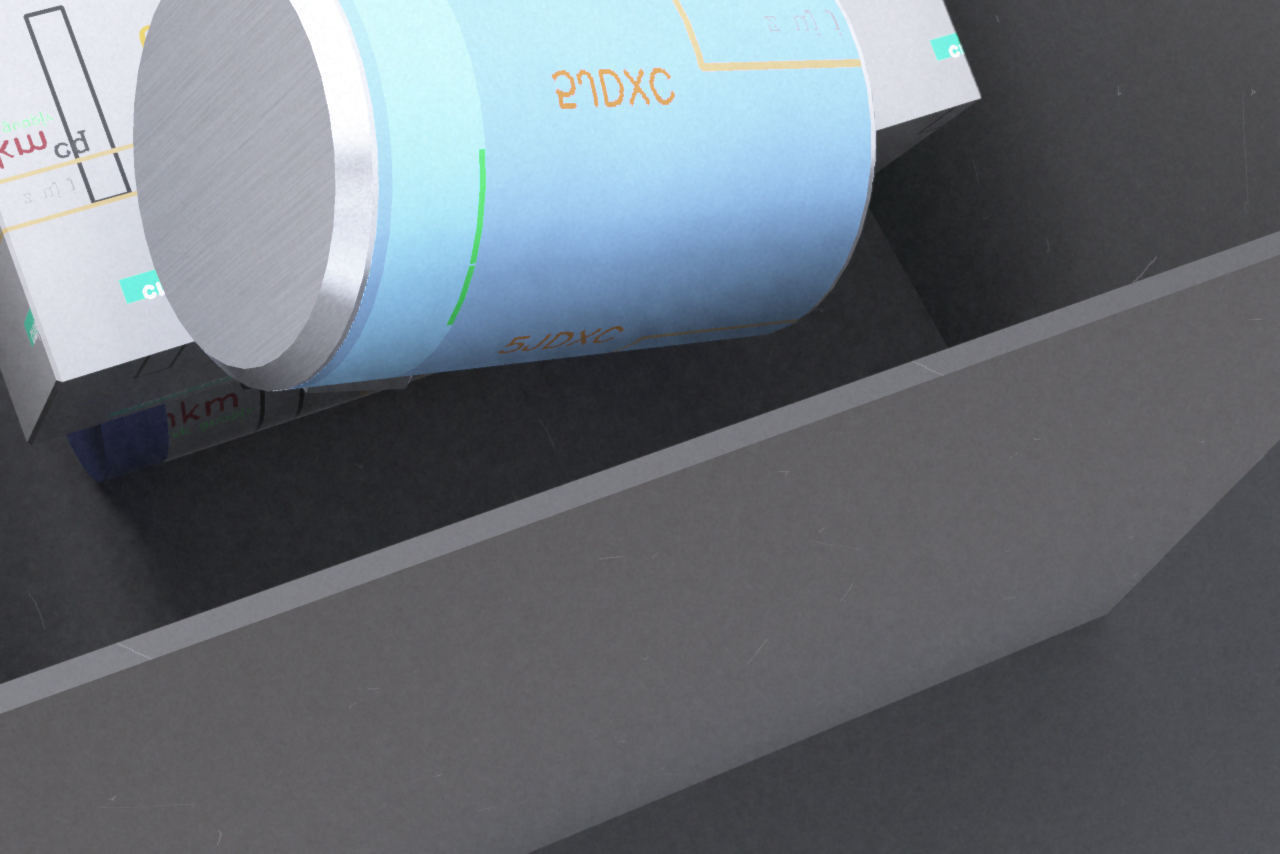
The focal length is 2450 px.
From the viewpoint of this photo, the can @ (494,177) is 38 cm away.
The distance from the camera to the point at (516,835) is 55 cm.
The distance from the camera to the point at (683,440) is 63 cm.
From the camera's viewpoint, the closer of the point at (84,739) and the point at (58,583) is the point at (84,739).
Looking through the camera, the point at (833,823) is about 59 cm away.
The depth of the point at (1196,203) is 54 cm.
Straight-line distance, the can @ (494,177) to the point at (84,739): 10 cm.
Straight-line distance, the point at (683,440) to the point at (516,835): 12 cm.
